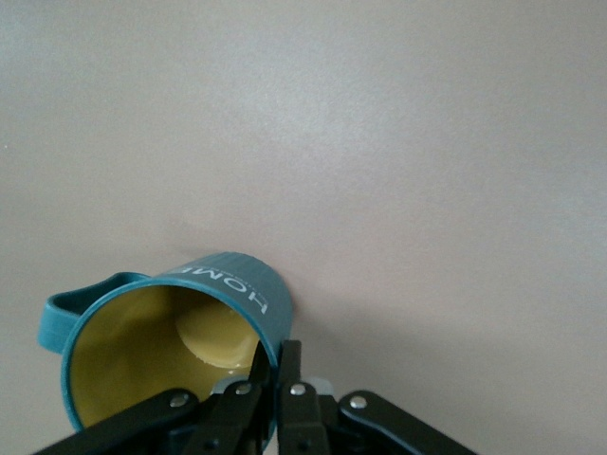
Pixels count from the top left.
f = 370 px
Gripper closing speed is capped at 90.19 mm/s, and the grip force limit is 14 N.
Estimate the distance from the camera to point <336, 236>. -> Point <336, 236> has a depth from the camera of 241 mm.
Is the separation between the cup at <172, 352> and the camera under 500 mm? Return a boolean. -> true
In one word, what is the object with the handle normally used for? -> Drinking
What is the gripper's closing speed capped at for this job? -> The closing speed is capped at 90.19 mm/s.
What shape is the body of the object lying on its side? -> It is a hollow cylinder with a round opening.
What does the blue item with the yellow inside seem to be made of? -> Glazed ceramic
From the camera, how far is point <553, 303>? -> In camera coordinates, point <553, 303> has a depth of 231 mm.
